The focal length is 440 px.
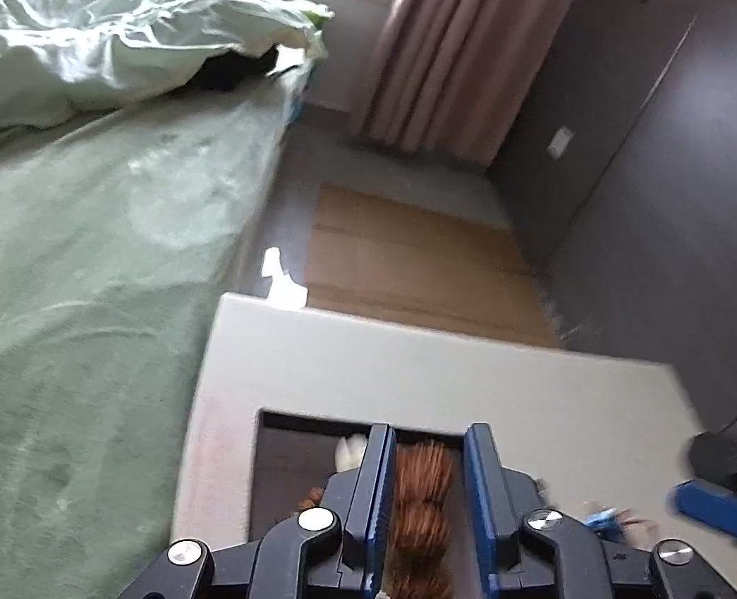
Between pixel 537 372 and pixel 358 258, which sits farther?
pixel 358 258

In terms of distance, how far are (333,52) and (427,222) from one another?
75.9 cm

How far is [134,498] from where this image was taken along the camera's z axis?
0.602 ft

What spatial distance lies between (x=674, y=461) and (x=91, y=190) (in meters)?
0.58

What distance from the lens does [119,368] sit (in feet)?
0.76

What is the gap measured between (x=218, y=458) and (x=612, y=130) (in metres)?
1.20

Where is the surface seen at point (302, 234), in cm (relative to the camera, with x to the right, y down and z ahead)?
(-17.3, -16.9, 111.8)

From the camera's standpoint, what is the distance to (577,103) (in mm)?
1146

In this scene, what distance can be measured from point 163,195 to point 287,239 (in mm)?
723

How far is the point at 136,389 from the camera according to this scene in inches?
8.97

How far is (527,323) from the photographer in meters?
1.10

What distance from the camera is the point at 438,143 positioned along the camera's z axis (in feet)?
5.24

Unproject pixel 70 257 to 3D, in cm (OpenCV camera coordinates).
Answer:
(-23.1, -3.5, 27.6)

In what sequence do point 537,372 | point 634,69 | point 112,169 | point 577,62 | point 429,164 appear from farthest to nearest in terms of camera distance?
1. point 429,164
2. point 577,62
3. point 634,69
4. point 112,169
5. point 537,372

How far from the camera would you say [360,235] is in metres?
1.18

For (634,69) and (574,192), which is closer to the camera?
(634,69)

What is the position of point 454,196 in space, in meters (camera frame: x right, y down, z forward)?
(0.304, -0.374, 1.517)

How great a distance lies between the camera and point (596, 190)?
3.388ft

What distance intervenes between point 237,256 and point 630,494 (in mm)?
392

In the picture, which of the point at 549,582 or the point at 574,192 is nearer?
the point at 549,582

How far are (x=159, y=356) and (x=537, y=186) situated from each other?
133.7 cm

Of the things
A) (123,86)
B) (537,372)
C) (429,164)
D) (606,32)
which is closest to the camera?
(537,372)

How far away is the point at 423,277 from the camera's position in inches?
44.19
